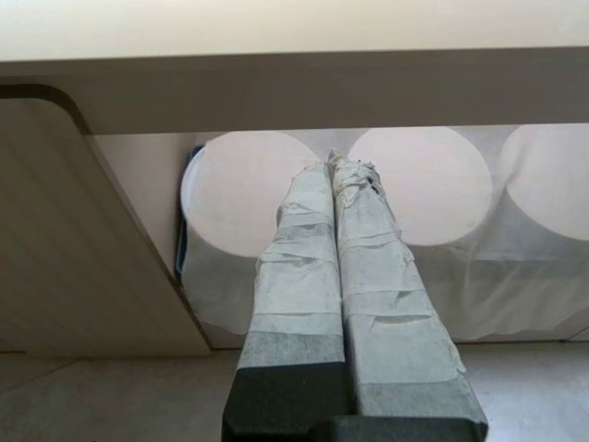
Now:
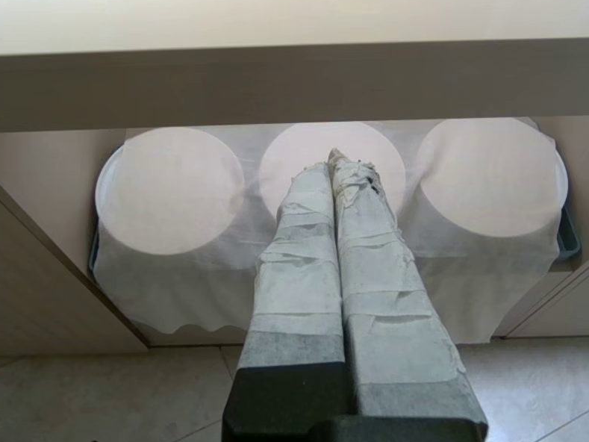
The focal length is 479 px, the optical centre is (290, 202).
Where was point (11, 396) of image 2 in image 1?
[71, 398]
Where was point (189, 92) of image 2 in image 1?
[356, 95]
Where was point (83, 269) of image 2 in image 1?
[171, 272]
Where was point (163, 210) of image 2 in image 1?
[250, 212]
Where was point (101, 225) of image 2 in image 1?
[189, 227]
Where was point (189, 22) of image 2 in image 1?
[371, 25]
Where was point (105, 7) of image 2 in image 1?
[279, 8]
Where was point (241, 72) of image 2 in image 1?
[418, 76]
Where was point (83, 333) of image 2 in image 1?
[153, 335]
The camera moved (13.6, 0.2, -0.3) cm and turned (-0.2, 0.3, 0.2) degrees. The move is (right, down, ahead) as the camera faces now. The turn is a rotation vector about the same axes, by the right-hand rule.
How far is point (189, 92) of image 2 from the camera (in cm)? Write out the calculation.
Same point in image 1: (356, 95)
Lens distortion: small
Without the rotation = (356, 95) rotated by (0.2, -0.3, -0.2) degrees = (353, 93)
Disparity in x = 353 - 189 = 164 px
Pixels from centre = 353 - 290 = 63 px
Depth = (focal length * move right - pixels from centre * move ahead) / disparity = (479 * 13.6 - 63 * (-0.3)) / 164 = (6514.4 - (-18.9)) / 164 = 6533.3 / 164 = 39.8 cm
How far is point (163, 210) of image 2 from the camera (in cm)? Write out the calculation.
Same point in image 1: (250, 212)
Lens distortion: small
Without the rotation = (250, 212) rotated by (0.2, -0.3, -0.2) degrees = (248, 210)
Disparity in x = 248 - 163 = 85 px
Pixels from centre = 248 - 290 = -42 px
Depth = (focal length * move right - pixels from centre * move ahead) / disparity = (479 * 13.6 - (-42) * (-0.3)) / 85 = (6514.4 - 12.6) / 85 = 6501.8 / 85 = 76.5 cm
